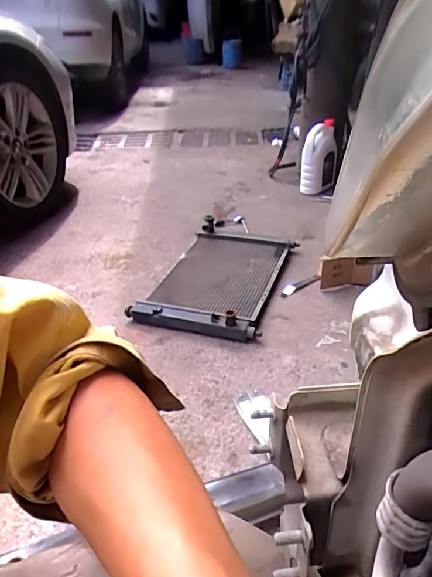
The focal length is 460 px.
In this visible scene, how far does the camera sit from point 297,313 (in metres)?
1.432

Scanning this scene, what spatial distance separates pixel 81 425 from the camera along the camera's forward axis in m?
0.241

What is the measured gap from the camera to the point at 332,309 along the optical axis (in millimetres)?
1453

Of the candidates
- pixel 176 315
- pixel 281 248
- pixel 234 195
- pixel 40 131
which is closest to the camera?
pixel 176 315

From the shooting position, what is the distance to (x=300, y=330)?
136.5 centimetres

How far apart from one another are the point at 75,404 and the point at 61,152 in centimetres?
206.8

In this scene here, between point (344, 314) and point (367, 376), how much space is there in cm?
122.2

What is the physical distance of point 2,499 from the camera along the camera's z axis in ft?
2.911

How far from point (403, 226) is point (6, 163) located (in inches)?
75.48

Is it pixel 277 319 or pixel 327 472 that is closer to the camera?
pixel 327 472

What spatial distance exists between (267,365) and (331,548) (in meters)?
0.927

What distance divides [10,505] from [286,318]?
0.880m

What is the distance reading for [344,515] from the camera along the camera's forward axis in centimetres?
29.9

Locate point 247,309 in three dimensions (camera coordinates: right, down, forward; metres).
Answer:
(0.094, 0.064, 1.373)

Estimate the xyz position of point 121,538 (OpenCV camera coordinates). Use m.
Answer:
(-0.039, 0.103, 0.190)

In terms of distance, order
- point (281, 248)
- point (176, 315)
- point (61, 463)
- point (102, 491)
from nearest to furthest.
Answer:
point (102, 491) < point (61, 463) < point (176, 315) < point (281, 248)

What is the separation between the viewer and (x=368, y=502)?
0.290 m

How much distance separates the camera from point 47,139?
2046mm

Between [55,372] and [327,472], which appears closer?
[55,372]

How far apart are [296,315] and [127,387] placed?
1187mm

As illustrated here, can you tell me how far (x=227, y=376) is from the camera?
3.886ft

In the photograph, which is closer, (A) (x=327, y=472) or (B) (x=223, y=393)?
(A) (x=327, y=472)

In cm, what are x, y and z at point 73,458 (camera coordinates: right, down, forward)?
(-7.2, 8.6, 23.2)
